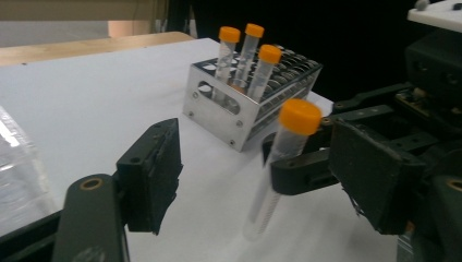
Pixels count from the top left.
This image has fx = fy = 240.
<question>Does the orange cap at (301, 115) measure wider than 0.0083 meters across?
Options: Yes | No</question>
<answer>Yes</answer>
